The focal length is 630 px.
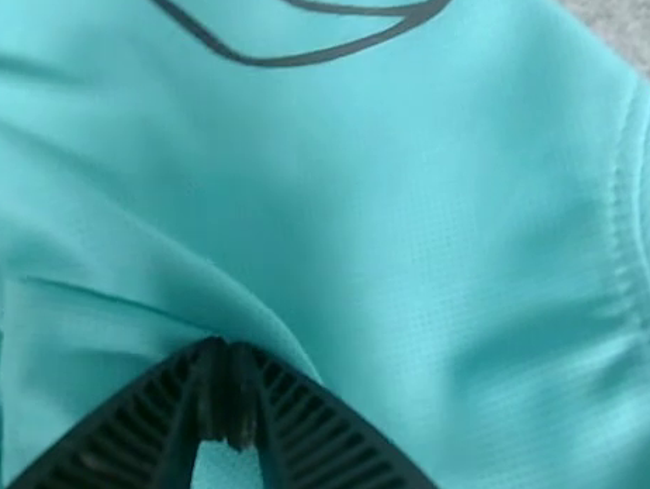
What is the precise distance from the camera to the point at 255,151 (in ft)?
0.440

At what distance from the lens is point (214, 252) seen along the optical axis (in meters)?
0.130

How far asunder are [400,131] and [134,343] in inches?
2.75

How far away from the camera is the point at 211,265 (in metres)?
0.128

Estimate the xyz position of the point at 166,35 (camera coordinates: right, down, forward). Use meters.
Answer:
(-0.034, -0.045, 0.136)

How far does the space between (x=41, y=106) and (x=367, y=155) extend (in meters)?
0.069

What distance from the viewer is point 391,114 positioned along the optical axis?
137mm

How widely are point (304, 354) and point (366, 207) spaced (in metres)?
0.033

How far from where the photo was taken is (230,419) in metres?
0.116

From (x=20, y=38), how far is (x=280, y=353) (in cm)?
8.5

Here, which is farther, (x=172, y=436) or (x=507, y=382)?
(x=507, y=382)

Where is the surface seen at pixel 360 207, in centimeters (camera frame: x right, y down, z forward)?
(0.8, -0.8, 13.3)

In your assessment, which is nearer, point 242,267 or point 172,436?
point 172,436

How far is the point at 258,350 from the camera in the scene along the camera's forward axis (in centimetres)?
11.9

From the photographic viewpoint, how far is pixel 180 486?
98 mm

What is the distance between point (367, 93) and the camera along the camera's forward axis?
0.137 metres

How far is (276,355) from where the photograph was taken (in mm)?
124

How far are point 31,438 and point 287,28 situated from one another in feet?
0.317

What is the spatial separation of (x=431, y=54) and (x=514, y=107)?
0.021 meters

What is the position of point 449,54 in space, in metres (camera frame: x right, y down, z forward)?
(0.027, -0.042, 0.140)
